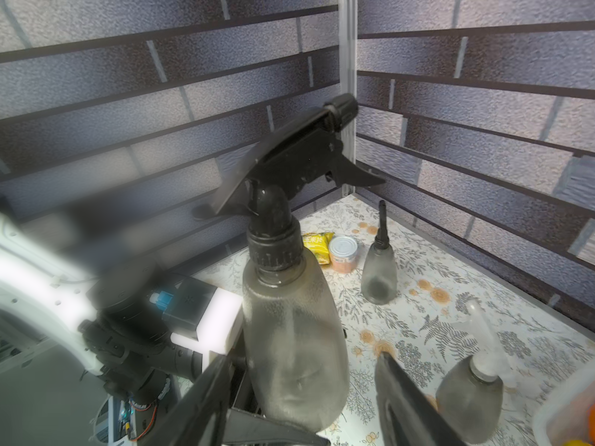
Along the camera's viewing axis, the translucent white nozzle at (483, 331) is 31.6 centimetres out.
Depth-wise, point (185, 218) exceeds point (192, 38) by 16.6 centimetres.
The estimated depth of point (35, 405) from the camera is 50.9 centimetres.
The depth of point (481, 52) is 49.4 centimetres.
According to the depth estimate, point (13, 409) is 50.9 centimetres from the camera.
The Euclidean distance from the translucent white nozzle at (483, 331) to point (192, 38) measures 71.7 centimetres.
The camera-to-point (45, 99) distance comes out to 46.4 centimetres.
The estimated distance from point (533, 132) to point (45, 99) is 91.6 centimetres.
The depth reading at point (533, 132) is 47.5 centimetres.
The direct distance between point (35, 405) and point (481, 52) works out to 111.4 centimetres.
